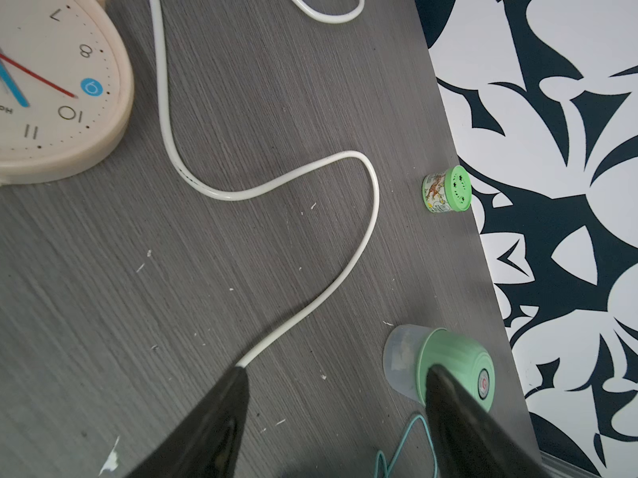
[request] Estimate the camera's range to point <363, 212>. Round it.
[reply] 35 cm
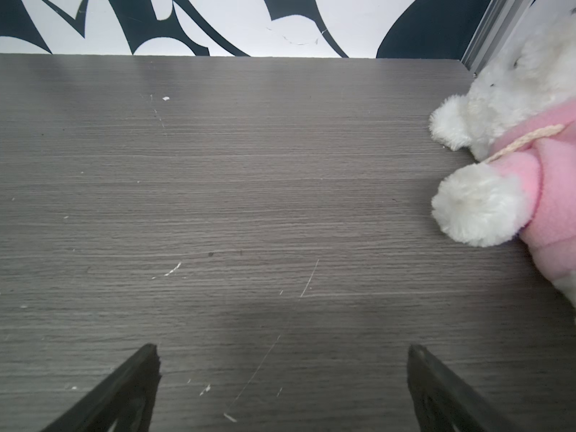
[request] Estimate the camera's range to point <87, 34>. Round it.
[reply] 37 cm
